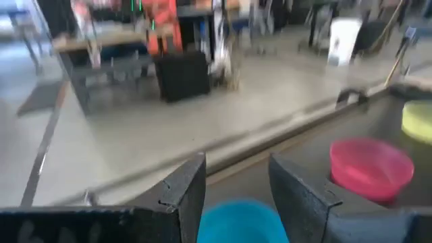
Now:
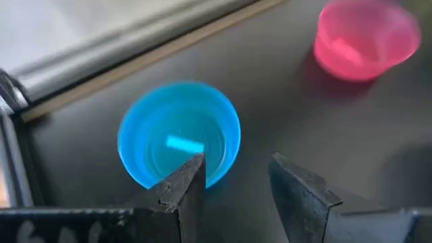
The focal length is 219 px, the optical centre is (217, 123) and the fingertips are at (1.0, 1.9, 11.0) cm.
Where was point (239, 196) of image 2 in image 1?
out of view
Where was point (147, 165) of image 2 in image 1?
out of view
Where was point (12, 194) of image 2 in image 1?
out of view
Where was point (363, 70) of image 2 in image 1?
[377, 188]
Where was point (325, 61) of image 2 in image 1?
[341, 180]
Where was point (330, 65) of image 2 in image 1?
[345, 183]
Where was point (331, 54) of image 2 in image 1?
[345, 176]
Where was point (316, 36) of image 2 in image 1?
[332, 163]
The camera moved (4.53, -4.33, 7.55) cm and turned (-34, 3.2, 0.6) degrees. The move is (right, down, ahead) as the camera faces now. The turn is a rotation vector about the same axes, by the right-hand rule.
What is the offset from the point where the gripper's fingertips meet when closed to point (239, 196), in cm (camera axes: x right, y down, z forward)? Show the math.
Match in image 1: out of view, so can't triangulate
Depth by eye ≈ 22.7 cm
Right of the camera = (x − centre x) × depth / focal length = (239 − 217) × 22.7 / 219 = 2.3 cm
Down from the camera = (y − centre y) × depth / focal length = (196 − 123) × 22.7 / 219 = 7.6 cm
Offset = (right, down, depth) − fingertips = (2.3, 7.6, 22.7) − (1.0, 1.9, 11.0) = (1.3, 5.7, 11.7) cm
Is that point where the fingertips would close? no
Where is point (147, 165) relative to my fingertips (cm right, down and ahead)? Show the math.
Match in image 1: out of view, so can't triangulate
Depth by eye ≈ 23.5 cm
Right of the camera = (x − centre x) × depth / focal length = (147 − 217) × 23.5 / 219 = -7.5 cm
Down from the camera = (y − centre y) × depth / focal length = (165 − 123) × 23.5 / 219 = 4.5 cm
Offset = (right, down, depth) − fingertips = (-7.5, 4.5, 23.5) − (1.0, 1.9, 11.0) = (-8.5, 2.6, 12.5) cm
Is that point where the fingertips would close? no
